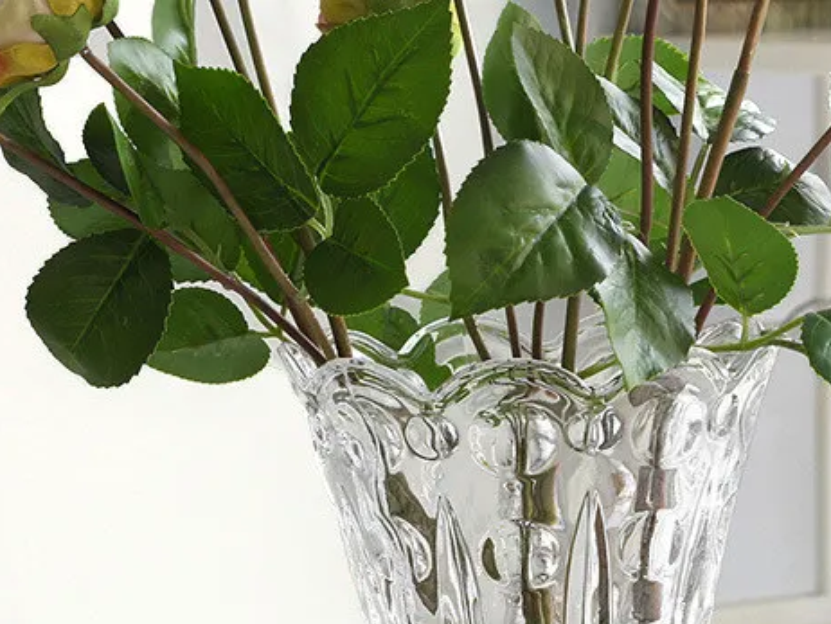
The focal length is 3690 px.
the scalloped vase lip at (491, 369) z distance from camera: 102.2 cm
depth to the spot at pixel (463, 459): 103.5 cm
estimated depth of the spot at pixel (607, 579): 104.5 cm
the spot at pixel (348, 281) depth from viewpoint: 102.8 cm
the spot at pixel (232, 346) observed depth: 111.3 cm
